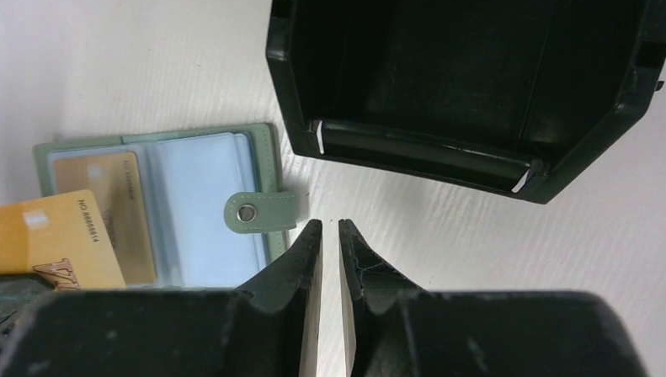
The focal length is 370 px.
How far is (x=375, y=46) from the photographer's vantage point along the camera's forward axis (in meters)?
0.191

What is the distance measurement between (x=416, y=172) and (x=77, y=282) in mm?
189

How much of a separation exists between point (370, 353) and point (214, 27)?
0.208 metres

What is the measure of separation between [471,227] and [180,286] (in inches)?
7.24

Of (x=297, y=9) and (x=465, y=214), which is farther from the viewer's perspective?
(x=465, y=214)

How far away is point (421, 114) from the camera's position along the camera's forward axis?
0.630 ft

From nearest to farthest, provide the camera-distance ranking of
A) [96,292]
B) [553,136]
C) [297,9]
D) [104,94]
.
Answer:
[96,292], [297,9], [553,136], [104,94]

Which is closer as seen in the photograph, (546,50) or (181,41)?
(546,50)

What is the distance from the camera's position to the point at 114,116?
232 mm

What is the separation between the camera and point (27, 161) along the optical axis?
25.3 cm

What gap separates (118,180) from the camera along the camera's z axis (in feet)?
0.743

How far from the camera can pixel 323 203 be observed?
214 millimetres

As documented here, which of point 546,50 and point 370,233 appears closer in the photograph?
point 546,50

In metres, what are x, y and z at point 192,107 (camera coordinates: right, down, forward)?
(-0.085, -0.049, 0.220)

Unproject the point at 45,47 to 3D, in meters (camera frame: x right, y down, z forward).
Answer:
(-0.187, -0.092, 0.234)

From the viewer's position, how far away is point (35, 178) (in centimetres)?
25.5

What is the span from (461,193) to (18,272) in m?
0.234

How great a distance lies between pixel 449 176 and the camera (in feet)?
0.542

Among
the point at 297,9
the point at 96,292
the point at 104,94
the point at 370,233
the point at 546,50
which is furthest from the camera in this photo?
the point at 104,94

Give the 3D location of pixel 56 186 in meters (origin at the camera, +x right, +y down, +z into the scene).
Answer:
(-0.175, -0.001, 0.229)

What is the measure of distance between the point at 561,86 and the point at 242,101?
0.161 metres

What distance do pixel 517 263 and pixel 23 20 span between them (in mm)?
338

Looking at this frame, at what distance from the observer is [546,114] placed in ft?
0.530
